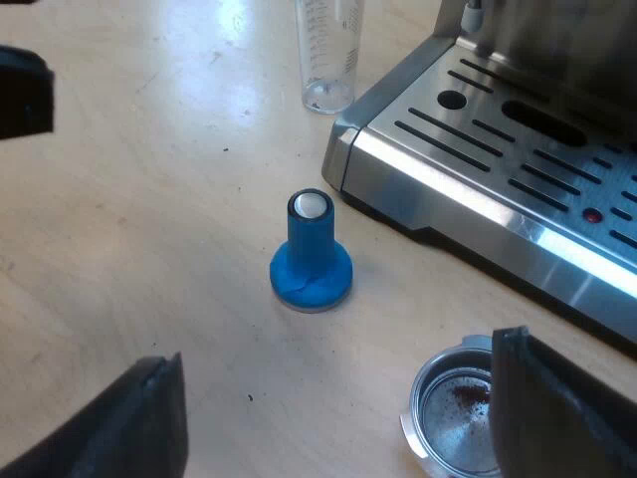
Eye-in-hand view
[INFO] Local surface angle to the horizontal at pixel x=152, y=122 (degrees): 0°
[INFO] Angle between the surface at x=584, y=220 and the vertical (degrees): 89°
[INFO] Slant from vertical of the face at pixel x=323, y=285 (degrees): 50°
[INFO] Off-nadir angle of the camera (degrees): 37°
